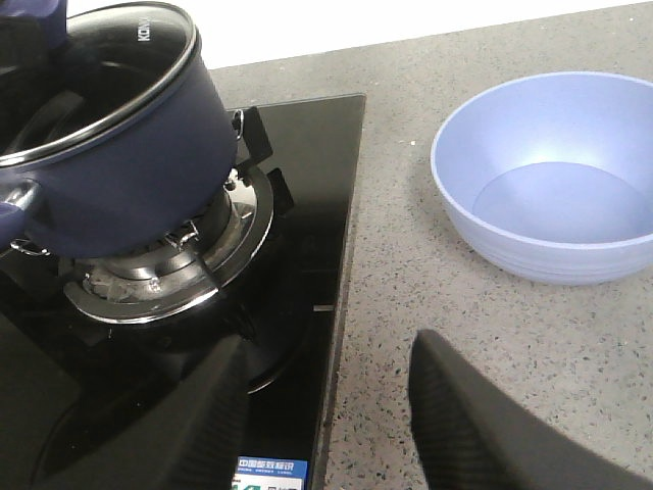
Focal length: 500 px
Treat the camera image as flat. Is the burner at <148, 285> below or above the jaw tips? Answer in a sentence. The burner at <148, 285> appears above the jaw tips in the camera image.
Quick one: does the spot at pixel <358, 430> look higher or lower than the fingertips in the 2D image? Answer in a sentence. The spot at pixel <358, 430> is lower in the 2D image.
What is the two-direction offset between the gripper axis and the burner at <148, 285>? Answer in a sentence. The gripper should go 13.0 cm left and 9.2 cm down.
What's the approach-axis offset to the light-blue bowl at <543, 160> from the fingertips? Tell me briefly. Approx. 25.1 cm.
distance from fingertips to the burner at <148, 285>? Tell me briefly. Roughly 28.1 cm.
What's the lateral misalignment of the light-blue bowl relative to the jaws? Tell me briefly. Maybe 15.4 cm right.
